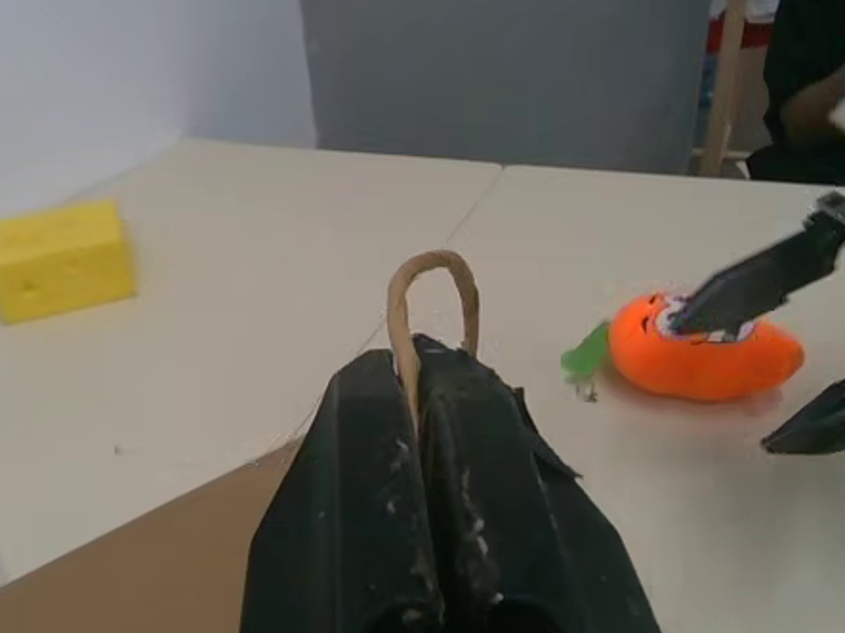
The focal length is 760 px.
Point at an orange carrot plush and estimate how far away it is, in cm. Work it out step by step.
Position in the image: (700, 367)
Opposite edges: (611, 330), (785, 379)
Span in pixels = sqrt((785 - 611)^2 + (379 - 330)^2) = 181 px
Physical span ≈ 8.8 cm
Distance from the camera = focal length * physical span / span in pixels = 760 * 8.8 / 181 = 37.0 cm
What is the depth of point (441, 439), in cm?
7.1
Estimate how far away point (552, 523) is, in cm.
6.2
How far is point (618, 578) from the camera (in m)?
0.061
